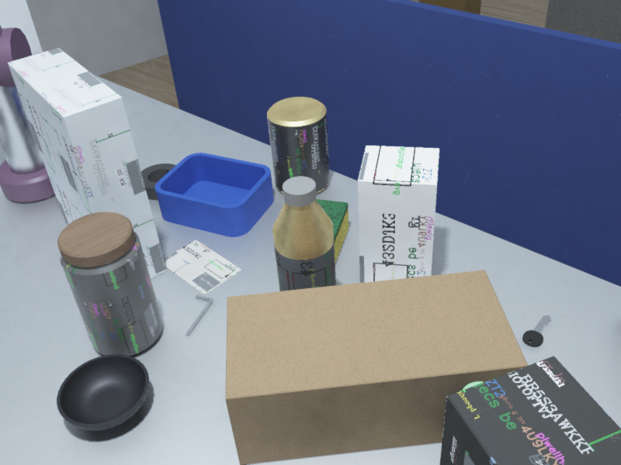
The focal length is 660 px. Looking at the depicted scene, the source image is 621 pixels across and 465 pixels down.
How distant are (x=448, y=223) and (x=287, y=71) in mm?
671

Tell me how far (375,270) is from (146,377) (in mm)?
258

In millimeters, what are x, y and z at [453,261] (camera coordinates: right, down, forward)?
(161, 33, 741)

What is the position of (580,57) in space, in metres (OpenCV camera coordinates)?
(0.381, -0.247, 0.933)

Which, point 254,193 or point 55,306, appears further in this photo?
point 254,193

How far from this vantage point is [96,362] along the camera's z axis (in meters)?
0.625

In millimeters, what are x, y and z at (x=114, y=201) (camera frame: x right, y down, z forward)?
(-200, -31, 673)

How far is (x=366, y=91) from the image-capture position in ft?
4.040

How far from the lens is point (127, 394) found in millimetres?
615

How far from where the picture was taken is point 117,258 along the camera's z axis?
0.589 meters

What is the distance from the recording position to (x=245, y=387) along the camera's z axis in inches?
19.96

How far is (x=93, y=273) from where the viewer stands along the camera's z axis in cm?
58.4

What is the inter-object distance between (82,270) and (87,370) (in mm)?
103

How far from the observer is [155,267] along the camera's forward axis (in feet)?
2.449

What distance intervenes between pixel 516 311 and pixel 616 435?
15.54 inches

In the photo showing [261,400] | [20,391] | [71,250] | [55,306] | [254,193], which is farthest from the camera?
[254,193]

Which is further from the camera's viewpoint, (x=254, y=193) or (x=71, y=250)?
(x=254, y=193)

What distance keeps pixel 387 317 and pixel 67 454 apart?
30.1cm

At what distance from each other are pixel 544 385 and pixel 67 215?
25.33 inches

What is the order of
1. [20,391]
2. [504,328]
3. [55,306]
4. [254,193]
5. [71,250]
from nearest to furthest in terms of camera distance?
[504,328] < [71,250] < [20,391] < [55,306] < [254,193]

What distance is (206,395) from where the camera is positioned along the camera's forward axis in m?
0.614

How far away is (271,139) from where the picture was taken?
2.720 ft
